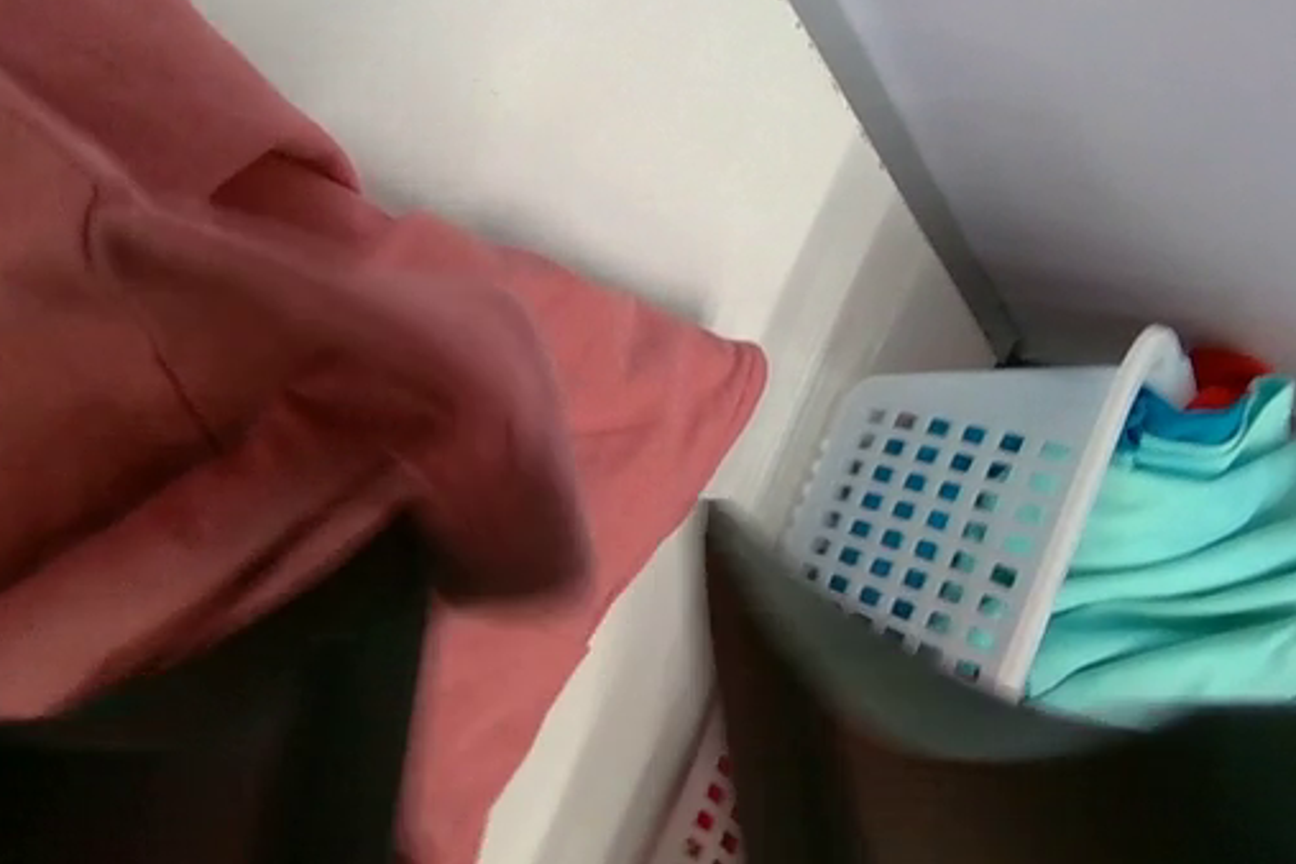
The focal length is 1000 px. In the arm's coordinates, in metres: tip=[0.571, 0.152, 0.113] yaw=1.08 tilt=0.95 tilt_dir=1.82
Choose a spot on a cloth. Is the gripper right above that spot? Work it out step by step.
Cloth: pixel (106, 364)
Spot straight below the gripper: (560, 508)
Gap right in the image ≈ -0.047 m
Gap up in the image ≈ 0.022 m
Image right, in the arm's axes = (cos(yaw), sin(yaw)) = (cos(1.08), sin(1.08)) = (0.471, 0.882)
Image up, in the arm's axes = (-sin(yaw), cos(yaw)) = (-0.882, 0.471)
Move = gap right × image right + gap up × image up = -0.047 × (0.471, 0.882) + 0.022 × (-0.882, 0.471) = (-0.042, -0.031) m
Target = tip + move = (0.571, 0.152) + (-0.042, -0.031) = (0.529, 0.121) m
Distance to move = √((-0.042)² + (-0.031)²) = 0.052 m
Lined up (within 0.02 m)? 0.052 ≥ 0.02, so no
